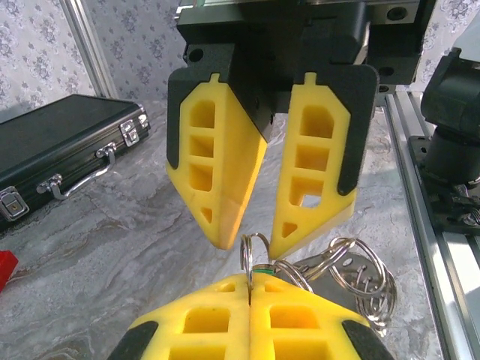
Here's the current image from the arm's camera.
(1) If the red block at pixel 9,262 must leave the photo by the nearest side, which way does it travel, left or right?
Solution: left
(2) Would lifting the black case at pixel 55,140 straight up in the picture leave it on the right side of the image?
Solution: no
